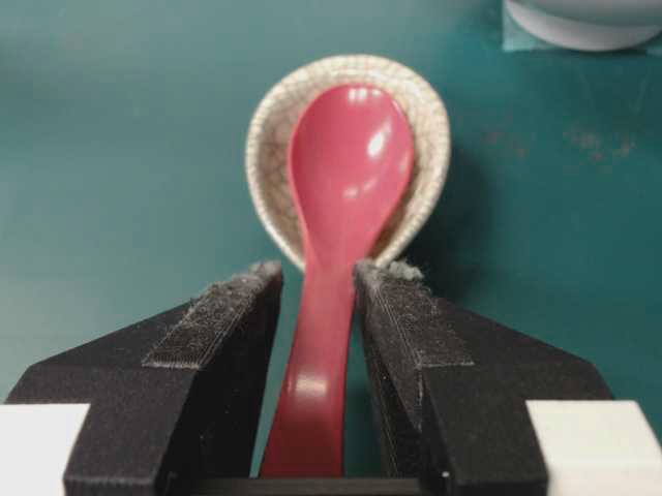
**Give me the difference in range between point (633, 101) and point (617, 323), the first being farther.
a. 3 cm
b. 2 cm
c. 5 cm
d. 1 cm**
c. 5 cm

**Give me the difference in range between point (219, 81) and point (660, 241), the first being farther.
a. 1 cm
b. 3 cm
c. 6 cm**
c. 6 cm

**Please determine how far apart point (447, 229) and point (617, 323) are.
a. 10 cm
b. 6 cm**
b. 6 cm

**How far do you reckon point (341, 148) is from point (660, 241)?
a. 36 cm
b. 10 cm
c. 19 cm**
b. 10 cm

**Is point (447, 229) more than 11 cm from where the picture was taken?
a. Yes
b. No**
a. Yes

